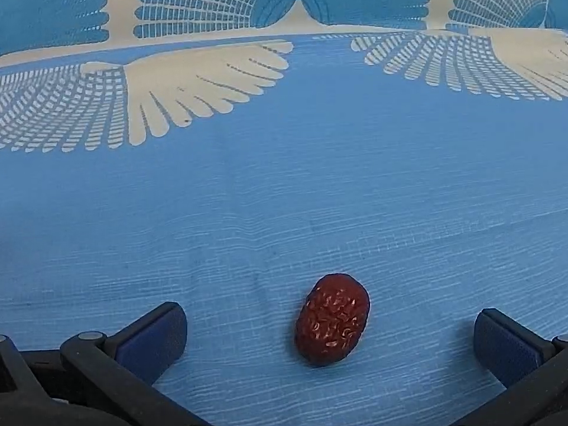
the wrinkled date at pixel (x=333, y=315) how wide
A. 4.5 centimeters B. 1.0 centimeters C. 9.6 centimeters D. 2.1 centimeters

D

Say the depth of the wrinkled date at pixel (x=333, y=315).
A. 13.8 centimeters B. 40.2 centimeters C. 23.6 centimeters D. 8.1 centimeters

A

